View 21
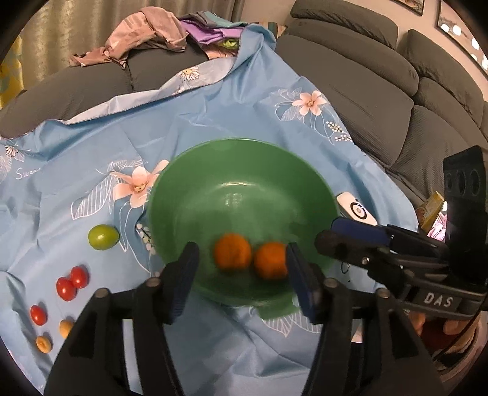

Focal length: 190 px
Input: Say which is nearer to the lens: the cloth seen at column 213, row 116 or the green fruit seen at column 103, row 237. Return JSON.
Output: {"result": "green fruit"}
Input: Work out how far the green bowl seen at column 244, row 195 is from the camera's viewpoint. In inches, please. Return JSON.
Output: {"result_in": 11.2}
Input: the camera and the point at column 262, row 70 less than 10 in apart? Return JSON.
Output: {"result": false}
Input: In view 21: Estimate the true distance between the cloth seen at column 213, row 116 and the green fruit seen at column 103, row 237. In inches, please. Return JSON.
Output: {"result_in": 15.4}
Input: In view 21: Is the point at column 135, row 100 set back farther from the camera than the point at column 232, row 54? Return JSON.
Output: {"result": false}
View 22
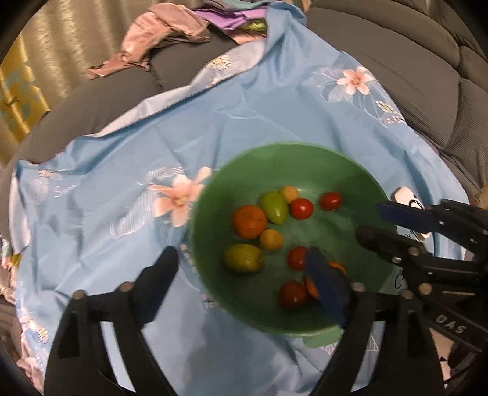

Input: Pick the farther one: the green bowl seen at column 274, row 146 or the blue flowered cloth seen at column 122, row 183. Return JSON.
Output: {"result": "blue flowered cloth"}
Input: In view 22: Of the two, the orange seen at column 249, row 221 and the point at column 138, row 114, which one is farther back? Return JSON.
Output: {"result": "point at column 138, row 114"}
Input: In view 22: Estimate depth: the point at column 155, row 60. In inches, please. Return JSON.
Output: {"result_in": 14.6}
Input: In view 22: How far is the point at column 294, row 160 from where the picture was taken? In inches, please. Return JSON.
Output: {"result_in": 9.1}
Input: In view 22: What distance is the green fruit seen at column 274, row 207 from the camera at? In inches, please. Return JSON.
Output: {"result_in": 8.9}
